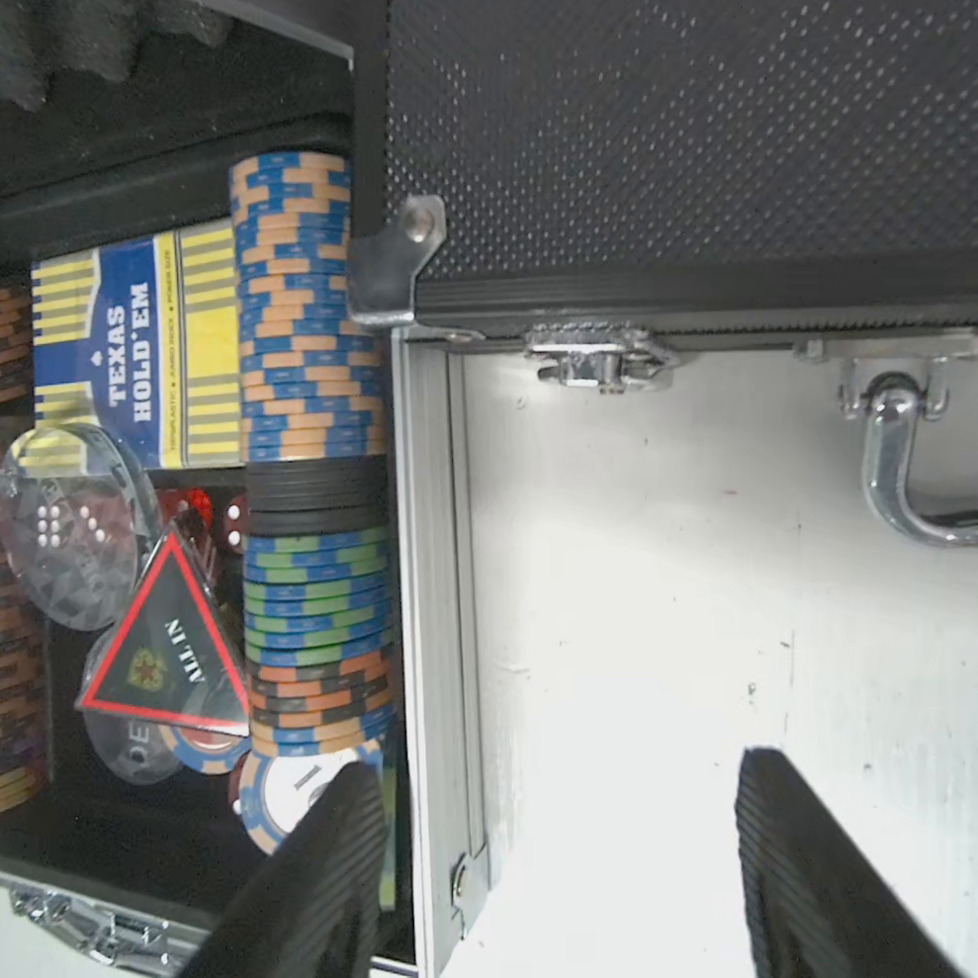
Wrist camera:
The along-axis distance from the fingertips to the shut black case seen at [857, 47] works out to 0.05 m.
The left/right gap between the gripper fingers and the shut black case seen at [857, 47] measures 0.05 m right.
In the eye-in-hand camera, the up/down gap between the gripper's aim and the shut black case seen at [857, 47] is 0.09 m up.
